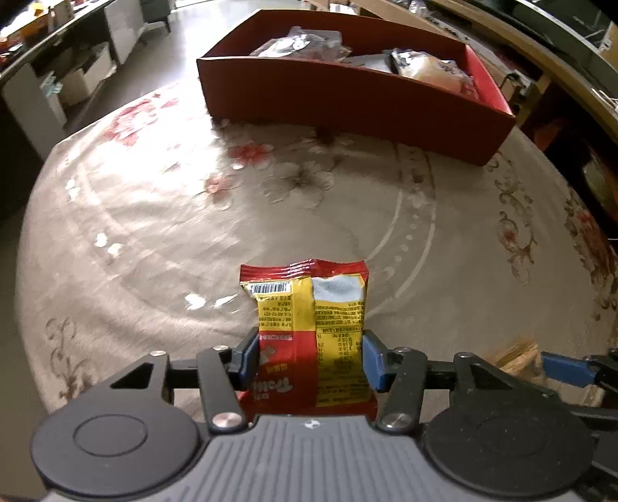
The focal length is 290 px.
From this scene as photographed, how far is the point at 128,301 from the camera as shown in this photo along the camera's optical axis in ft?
0.541

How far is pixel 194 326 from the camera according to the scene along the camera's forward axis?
163 mm

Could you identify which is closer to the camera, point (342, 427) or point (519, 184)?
point (342, 427)

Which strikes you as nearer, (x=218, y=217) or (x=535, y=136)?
(x=218, y=217)

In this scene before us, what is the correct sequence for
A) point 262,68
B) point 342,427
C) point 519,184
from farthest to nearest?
point 519,184 → point 262,68 → point 342,427

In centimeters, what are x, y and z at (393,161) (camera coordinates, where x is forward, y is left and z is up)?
(22.7, -7.1, 9.1)

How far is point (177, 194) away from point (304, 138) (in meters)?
0.116

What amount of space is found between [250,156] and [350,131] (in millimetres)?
92

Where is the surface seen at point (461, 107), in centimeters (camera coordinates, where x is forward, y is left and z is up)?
(18.2, -12.1, 13.0)

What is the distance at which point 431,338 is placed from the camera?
16.8cm

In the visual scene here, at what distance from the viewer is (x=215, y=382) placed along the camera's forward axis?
0.078 meters

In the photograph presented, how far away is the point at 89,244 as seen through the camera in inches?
7.07

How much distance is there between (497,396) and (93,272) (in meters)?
0.243

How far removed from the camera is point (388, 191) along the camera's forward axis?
0.698ft

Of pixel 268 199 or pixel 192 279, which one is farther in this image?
pixel 268 199

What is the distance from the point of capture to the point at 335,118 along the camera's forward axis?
226mm

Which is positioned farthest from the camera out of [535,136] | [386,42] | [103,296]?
[535,136]

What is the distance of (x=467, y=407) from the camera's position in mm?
60

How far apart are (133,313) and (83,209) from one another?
0.399 feet

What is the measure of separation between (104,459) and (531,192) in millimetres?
357

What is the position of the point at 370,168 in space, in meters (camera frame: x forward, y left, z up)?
(0.222, -0.049, 0.082)

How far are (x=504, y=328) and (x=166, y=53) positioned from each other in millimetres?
1453

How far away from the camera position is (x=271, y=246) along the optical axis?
0.188 m
